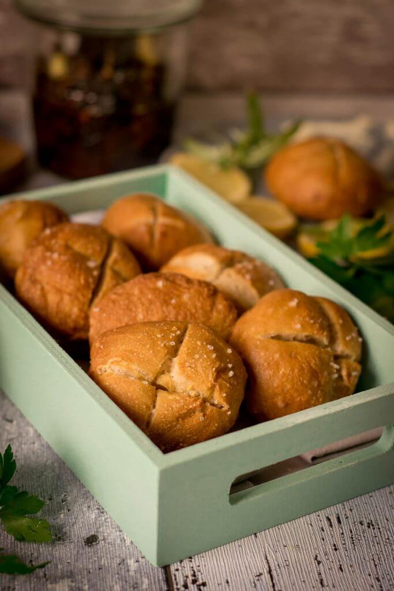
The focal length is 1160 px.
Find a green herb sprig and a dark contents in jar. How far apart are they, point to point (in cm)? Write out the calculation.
Green herb sprig: pixel (244, 142), depth ≈ 85.3 cm
Dark contents in jar: pixel (100, 108), depth ≈ 77.9 cm
Gap in the image plane ≈ 10.1 cm
Depth gap = 85.3 - 77.9 = 7.4 cm
Total distance = √(gap in the image plane² + depth gap²) = √(10.1² + 7.4²) = 12.5 cm
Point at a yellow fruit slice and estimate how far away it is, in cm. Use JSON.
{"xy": [215, 176], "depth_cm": 81.0}
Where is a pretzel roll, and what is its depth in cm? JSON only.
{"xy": [171, 379], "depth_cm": 56.1}
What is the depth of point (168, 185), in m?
0.741
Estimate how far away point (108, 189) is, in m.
0.723
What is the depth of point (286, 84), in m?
1.047
